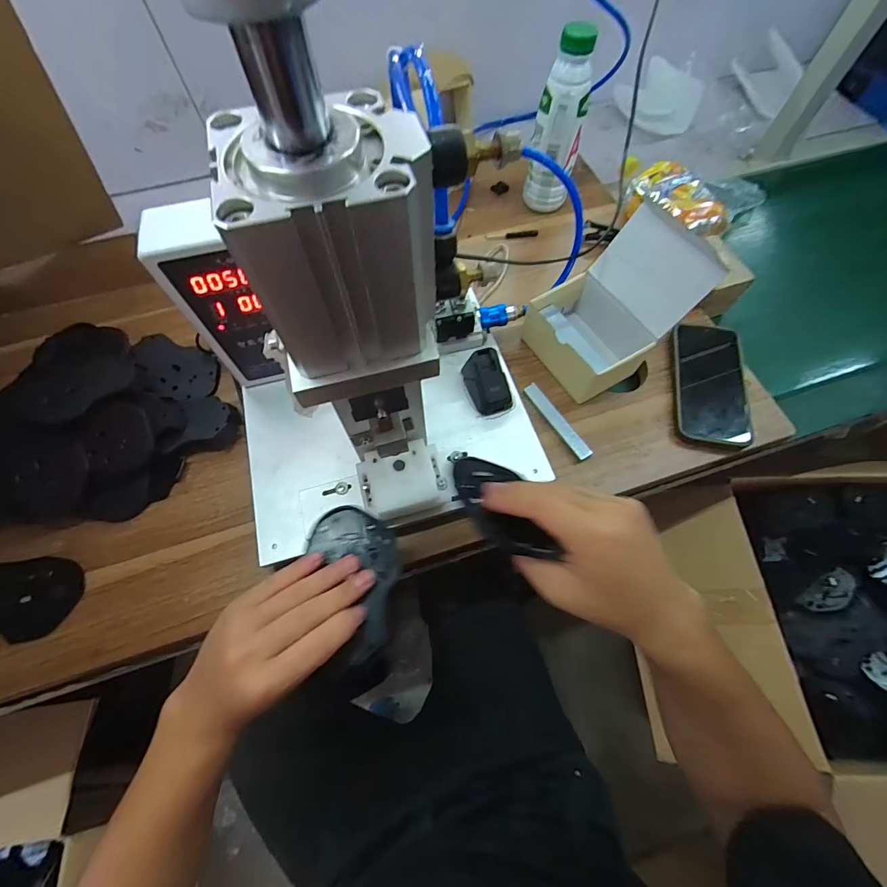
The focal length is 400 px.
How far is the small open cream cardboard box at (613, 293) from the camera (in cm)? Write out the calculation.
Edge pixels: (551, 374), (705, 238)
Real span ≈ 22.9 cm
Span in pixels = sqrt((705 - 551)^2 + (374 - 238)^2) = 205 px
Distance from the camera = focal length * real span / span in pixels = 400 * 22.9 / 205 = 44.7 cm
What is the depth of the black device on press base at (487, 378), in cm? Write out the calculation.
Edge pixels: (474, 351), (497, 414)
Real span ≈ 7.4 cm
Span in pixels = sqrt((497 - 474)^2 + (414 - 351)^2) = 67 px
Distance from the camera = focal length * real span / span in pixels = 400 * 7.4 / 67 = 44.2 cm
